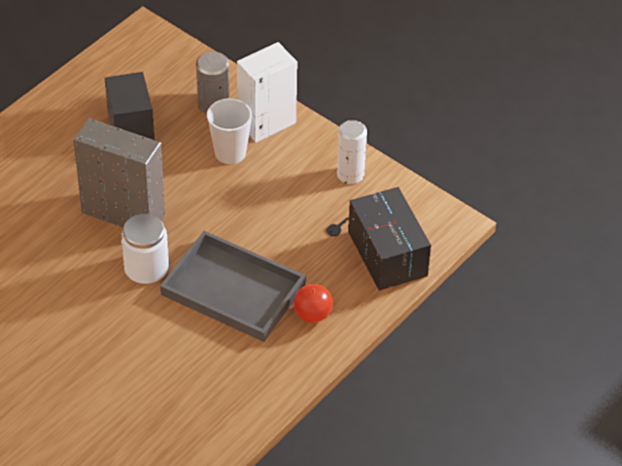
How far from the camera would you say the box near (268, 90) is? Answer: The box near (268, 90) appears at a camera distance of 3.69 meters.
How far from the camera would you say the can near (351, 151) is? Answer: The can near (351, 151) appears at a camera distance of 3.63 meters.
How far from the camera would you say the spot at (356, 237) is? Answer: The spot at (356, 237) appears at a camera distance of 3.58 meters.
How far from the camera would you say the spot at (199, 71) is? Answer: The spot at (199, 71) appears at a camera distance of 3.74 meters.
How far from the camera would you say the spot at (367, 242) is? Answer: The spot at (367, 242) appears at a camera distance of 3.51 meters.
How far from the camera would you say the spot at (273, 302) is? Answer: The spot at (273, 302) appears at a camera distance of 3.50 meters.
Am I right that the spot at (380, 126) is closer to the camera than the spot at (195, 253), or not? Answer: no
